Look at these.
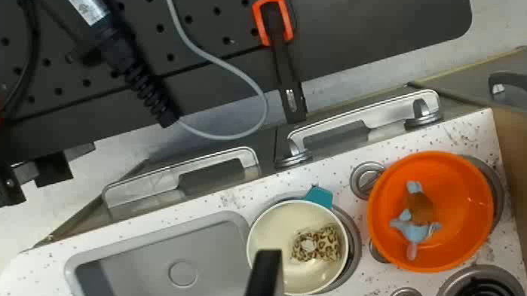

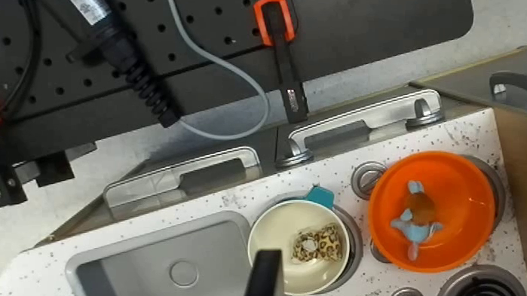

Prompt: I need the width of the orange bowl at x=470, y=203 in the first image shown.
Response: About 15.9 centimetres

